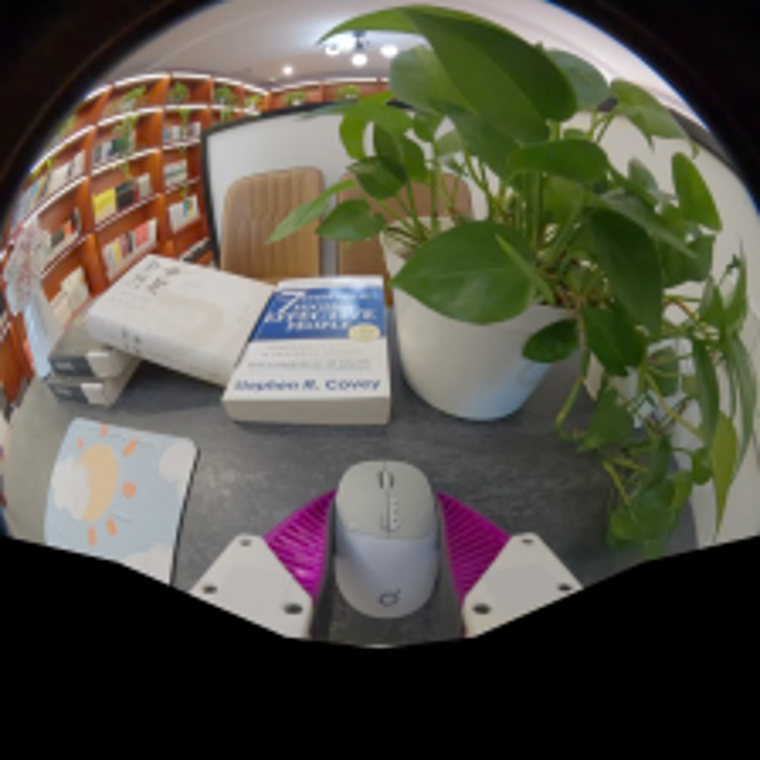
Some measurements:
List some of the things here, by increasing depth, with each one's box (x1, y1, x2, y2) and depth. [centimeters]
white book: [85, 254, 271, 387]; 25.1 cm
white book: [224, 278, 390, 424]; 26.1 cm
wooden chair: [336, 173, 472, 282]; 77.3 cm
wooden chair: [221, 166, 322, 285]; 90.7 cm

